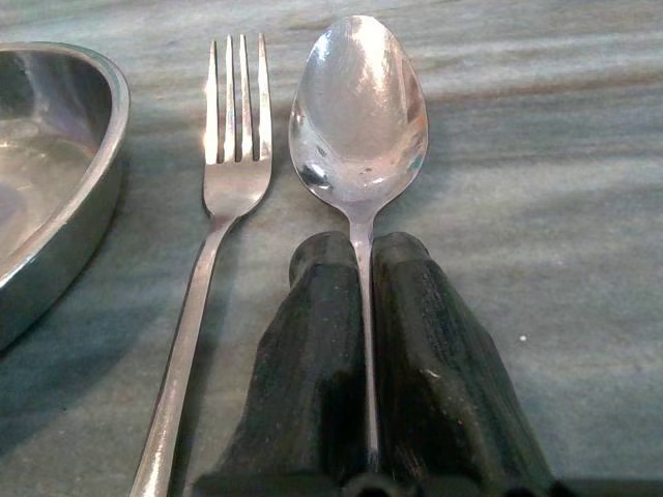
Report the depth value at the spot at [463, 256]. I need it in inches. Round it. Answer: 4
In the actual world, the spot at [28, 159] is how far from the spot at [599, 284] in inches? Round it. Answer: 7
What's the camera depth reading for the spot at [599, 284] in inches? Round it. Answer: 4
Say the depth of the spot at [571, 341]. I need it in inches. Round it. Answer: 4
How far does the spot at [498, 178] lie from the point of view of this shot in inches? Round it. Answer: 5
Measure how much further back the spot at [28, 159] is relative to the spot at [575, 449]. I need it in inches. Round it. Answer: 3
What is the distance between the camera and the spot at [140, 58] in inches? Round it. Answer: 8
